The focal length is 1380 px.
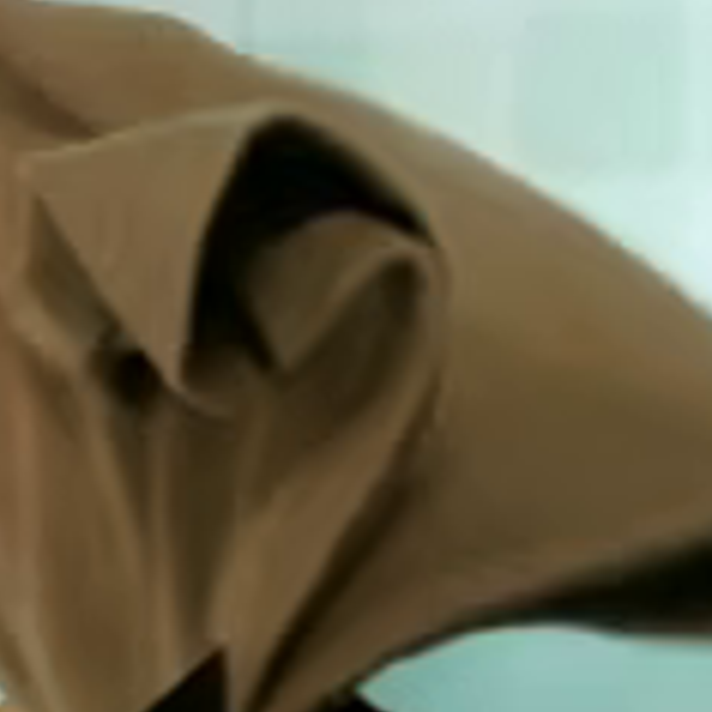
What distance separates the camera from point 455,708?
1.239ft

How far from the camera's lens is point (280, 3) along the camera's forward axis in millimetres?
383

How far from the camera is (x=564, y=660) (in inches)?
14.45

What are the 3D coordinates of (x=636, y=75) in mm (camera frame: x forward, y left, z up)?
(351, -69, 69)

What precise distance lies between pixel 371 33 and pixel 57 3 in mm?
97

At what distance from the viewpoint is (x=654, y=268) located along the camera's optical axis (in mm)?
351

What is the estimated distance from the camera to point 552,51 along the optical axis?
0.36m

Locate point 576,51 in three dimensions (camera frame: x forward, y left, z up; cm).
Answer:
(35.6, -5.5, 7.6)

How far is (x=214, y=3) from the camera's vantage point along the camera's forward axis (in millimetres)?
390

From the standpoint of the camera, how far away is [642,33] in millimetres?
350

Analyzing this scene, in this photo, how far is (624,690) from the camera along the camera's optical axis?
14.26 inches

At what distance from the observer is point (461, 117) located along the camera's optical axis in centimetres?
36.8

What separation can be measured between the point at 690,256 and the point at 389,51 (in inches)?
3.77

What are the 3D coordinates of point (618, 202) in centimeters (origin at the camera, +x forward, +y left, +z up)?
(35.5, -6.5, 3.8)
